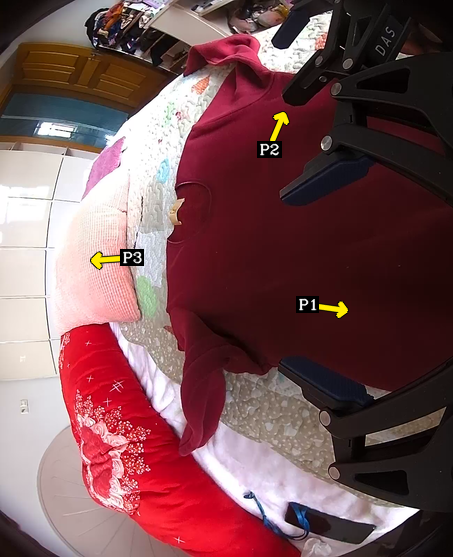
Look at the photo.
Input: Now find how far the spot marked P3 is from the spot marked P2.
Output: About 40.8 centimeters
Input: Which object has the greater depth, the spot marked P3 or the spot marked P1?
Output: The spot marked P3
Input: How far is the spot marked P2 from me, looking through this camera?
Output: About 17.6 centimeters
